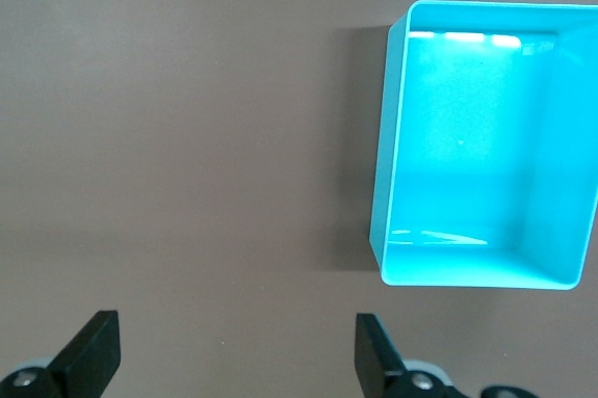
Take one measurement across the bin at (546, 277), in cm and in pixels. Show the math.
Actual size ≈ 32.1 cm
Edges: (481, 287), (490, 2)
Size in pixels = sqrt((490 - 481)^2 + (287 - 2)^2) = 285 px
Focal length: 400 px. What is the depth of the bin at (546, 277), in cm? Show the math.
Depth = focal length * actual size / size in pixels = 400 * 32.1 / 285 = 45.1 cm
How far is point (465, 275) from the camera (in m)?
0.490
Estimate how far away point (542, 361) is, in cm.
61.8
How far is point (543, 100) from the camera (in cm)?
53.0
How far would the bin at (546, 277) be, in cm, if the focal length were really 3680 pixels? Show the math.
Depth = focal length * actual size / size in pixels = 3680 * 32.1 / 285 = 414.5 cm
